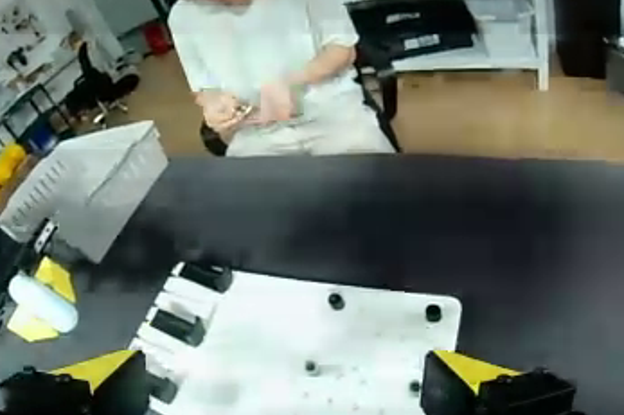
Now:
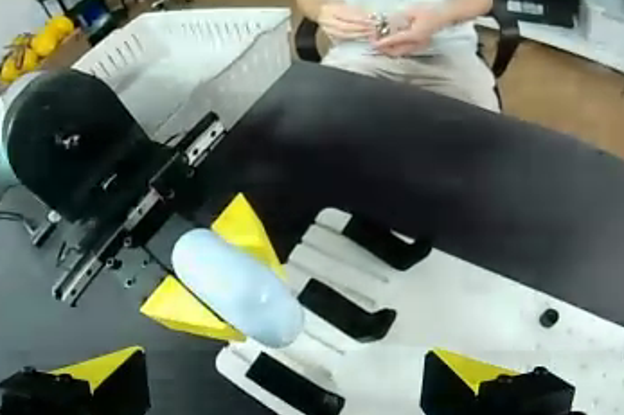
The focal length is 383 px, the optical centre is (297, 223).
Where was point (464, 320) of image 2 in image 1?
[271, 321]
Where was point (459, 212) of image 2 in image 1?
[274, 245]
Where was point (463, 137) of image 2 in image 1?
[283, 186]
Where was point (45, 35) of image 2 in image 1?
[1, 163]
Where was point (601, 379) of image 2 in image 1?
[402, 345]
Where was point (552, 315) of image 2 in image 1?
[338, 301]
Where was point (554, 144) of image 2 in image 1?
[362, 166]
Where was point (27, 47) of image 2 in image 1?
out of view
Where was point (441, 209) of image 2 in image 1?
[261, 246]
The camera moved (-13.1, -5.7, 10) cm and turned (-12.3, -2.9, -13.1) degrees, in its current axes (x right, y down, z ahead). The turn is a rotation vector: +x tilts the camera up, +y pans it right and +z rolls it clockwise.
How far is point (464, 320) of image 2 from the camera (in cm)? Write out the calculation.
In image 1: (271, 321)
Lens distortion: too large to triangulate
Depth ≈ 23.7 cm
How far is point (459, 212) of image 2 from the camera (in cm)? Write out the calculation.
In image 1: (274, 245)
Lens distortion: too large to triangulate
Depth ≈ 29.2 cm
